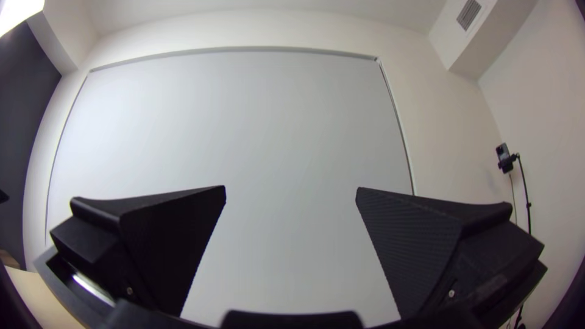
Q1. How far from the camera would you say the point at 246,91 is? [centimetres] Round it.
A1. 84

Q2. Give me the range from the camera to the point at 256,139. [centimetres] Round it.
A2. 75

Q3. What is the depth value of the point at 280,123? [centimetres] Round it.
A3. 79

